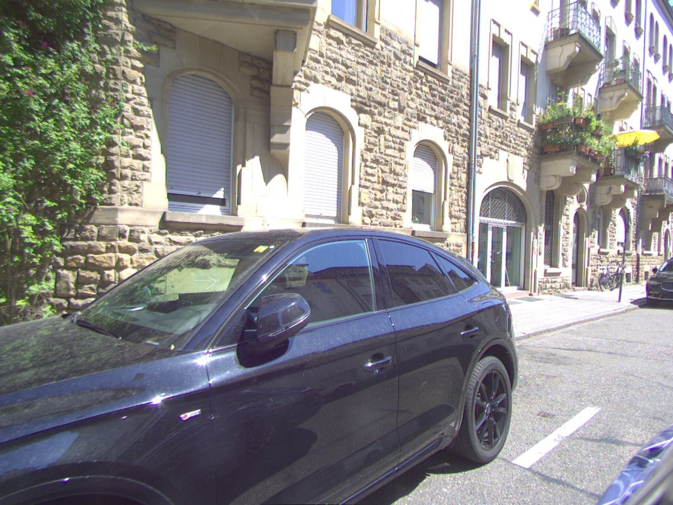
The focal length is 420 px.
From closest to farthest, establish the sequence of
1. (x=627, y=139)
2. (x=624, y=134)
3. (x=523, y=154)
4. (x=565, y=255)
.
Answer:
(x=523, y=154), (x=565, y=255), (x=627, y=139), (x=624, y=134)

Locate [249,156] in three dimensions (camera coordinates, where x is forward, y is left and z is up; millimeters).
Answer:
(6554, 1389, 1463)

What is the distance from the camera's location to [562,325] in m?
9.12

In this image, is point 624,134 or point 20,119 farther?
point 624,134

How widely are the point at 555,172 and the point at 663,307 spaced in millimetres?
4982

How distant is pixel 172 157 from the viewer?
19.4ft

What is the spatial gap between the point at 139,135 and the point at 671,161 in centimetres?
3278

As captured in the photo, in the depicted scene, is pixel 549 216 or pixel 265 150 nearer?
pixel 265 150

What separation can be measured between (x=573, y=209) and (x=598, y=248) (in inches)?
120

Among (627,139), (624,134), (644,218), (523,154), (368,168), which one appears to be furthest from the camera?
(644,218)

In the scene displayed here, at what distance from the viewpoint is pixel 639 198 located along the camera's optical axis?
22296 mm

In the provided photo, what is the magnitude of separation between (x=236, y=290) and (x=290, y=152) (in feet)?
13.7

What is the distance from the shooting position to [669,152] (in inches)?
1054

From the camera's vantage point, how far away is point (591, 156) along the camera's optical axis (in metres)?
14.3

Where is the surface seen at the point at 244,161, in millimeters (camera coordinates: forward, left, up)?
(6525, 1463, 1384)

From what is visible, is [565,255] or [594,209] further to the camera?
[594,209]

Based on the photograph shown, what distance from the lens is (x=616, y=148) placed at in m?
17.8

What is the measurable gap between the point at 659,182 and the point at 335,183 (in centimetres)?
2253

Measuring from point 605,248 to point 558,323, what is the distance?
1142 centimetres

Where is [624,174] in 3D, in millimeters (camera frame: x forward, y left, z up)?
(17353, -11467, 2987)

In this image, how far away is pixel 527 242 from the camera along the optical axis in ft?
46.6

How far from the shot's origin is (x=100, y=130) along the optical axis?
4717 millimetres

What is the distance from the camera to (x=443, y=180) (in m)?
10.4
